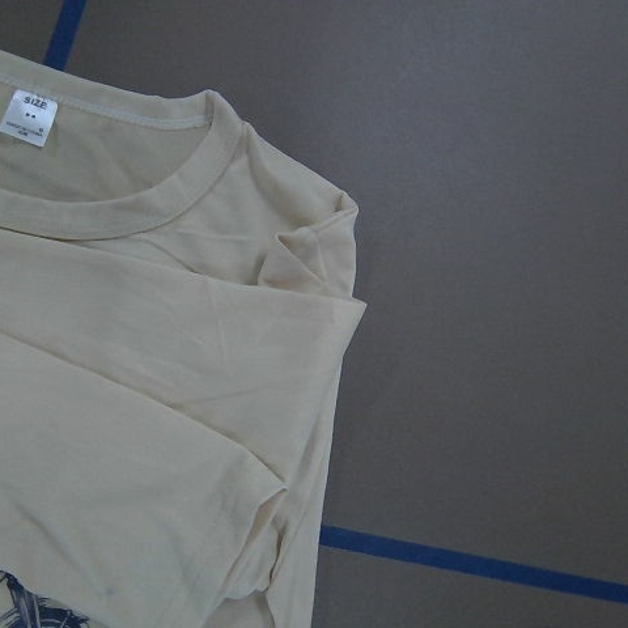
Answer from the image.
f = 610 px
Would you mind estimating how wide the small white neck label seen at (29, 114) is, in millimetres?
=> 22 mm
